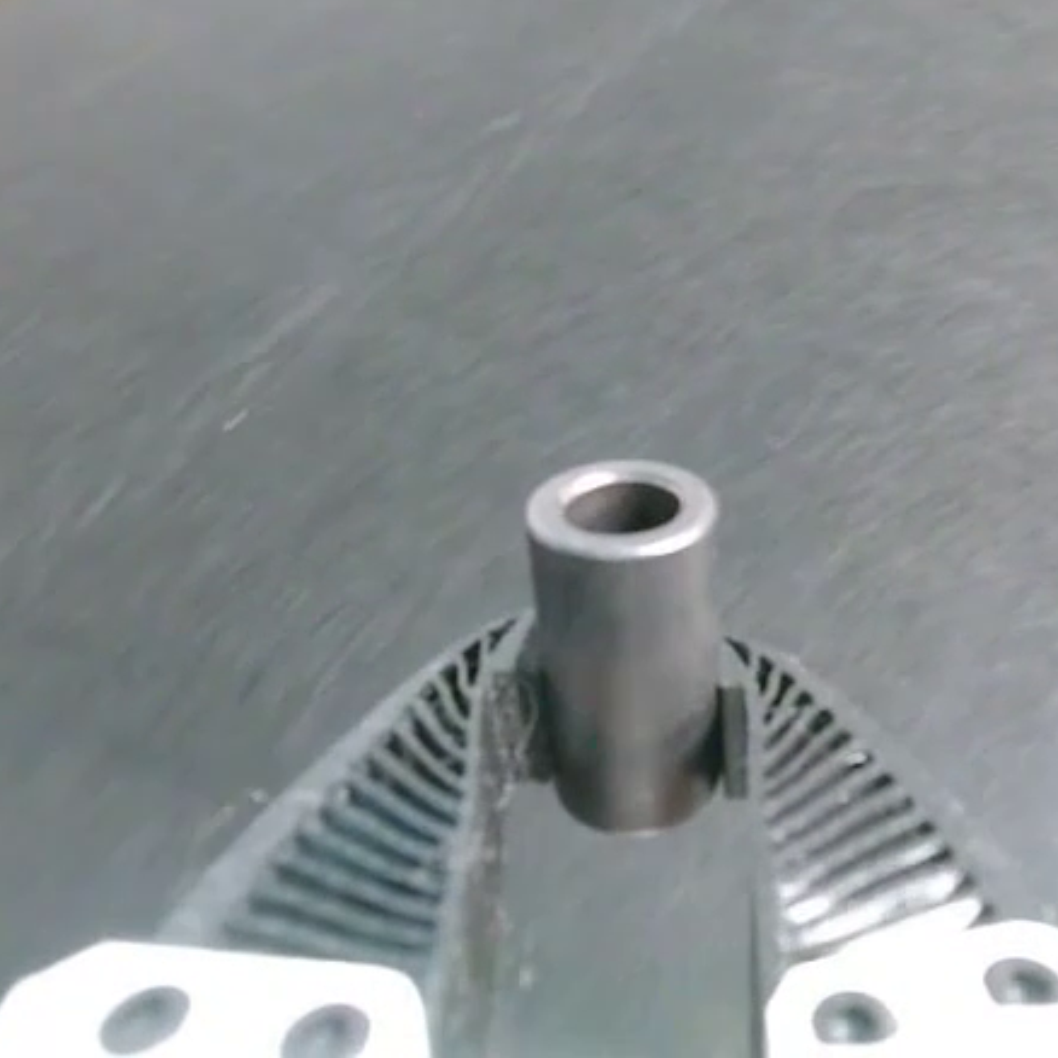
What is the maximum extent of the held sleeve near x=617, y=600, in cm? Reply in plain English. At full length, the held sleeve near x=617, y=600 measures close to 4.1 cm.
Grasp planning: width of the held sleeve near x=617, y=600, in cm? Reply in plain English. The estimated width of the held sleeve near x=617, y=600 is 2.0 cm.
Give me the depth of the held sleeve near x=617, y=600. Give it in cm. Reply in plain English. Seen from the camera, the held sleeve near x=617, y=600 lies at a depth of 10.8 cm.
